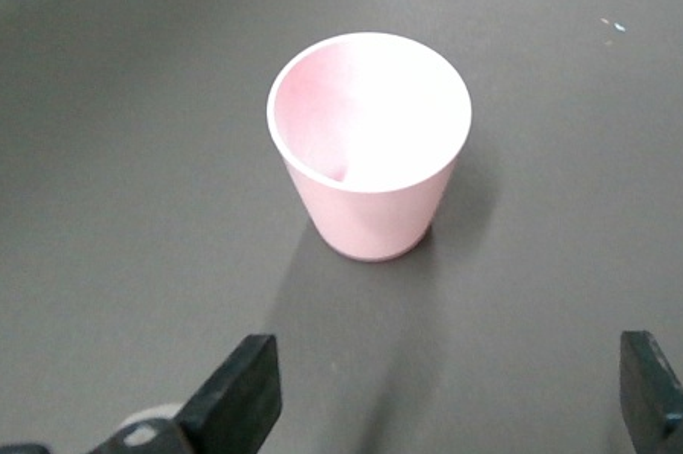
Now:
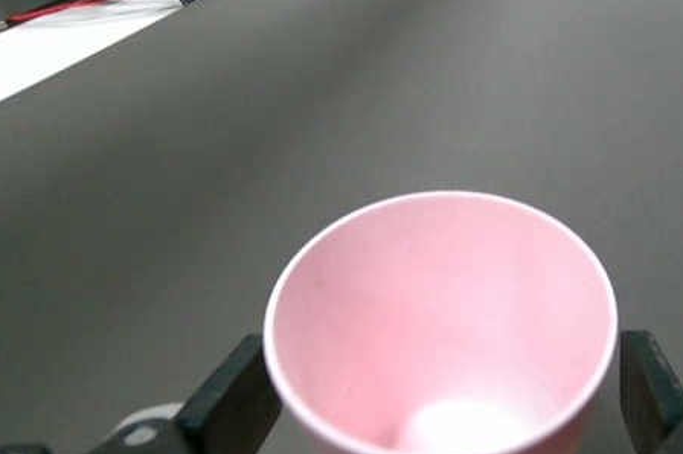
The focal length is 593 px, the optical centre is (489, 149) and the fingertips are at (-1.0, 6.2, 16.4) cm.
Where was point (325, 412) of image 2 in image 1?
[301, 156]
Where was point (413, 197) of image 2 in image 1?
[370, 29]
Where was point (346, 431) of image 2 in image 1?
[316, 168]
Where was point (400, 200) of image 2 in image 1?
[361, 30]
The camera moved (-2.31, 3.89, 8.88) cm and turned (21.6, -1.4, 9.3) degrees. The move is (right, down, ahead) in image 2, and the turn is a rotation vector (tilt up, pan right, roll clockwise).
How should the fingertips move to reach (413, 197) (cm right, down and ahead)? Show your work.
Same point in image 1: (370, 29)
Lens distortion: small
Without the rotation = (370, 29) rotated by (-21.6, 1.4, -9.3) degrees = (385, 274)
Disparity in y = 274 - 197 = 77 px
Pixels from centre = 274 - 149 = 125 px
Depth = (focal length * move down - pixels from centre * move ahead) / disparity = (593 * 3.89 - 125 * 8.88) / 77 = (2306.77 - 1110) / 77 = 1196.77 / 77 = 15.5 cm
Right of the camera = (x - centre x) * depth / focal length = (413 - 489) * 15.5 / 593 = -2.0 cm
Down from the camera = (y - centre y) * depth / focal length = (197 - 149) * 15.5 / 593 = 1.3 cm
From the fingertips = (right, down, depth) - fingertips = (-2.0, 1.3, 15.5) - (-1.0, 6.2, 16.4) = (-1.0, -4.9, -0.9) cm
If I closed now, would that point be between the fingertips? no
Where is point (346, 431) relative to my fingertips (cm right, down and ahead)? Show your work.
Same point in image 1: (316, 168)
Lens distortion: small
Without the rotation = (316, 168) rotated by (-21.6, 1.4, -9.3) degrees = (341, 435)
Disparity in x = 341 - 346 = -5 px, too small to triangulate
Depth ≈ 15.8 cm
Right of the camera = (x - centre x) * depth / focal length = (346 - 489) * 15.8 / 593 = -3.8 cm
Down from the camera = (y - centre y) * depth / focal length = (431 - 149) * 15.8 / 593 = 7.5 cm
From the fingertips = (right, down, depth) - fingertips = (-3.8, 7.5, 15.8) - (-1.0, 6.2, 16.4) = (-2.8, 1.3, -0.6) cm
If I closed now, would that point be between the fingertips? maybe
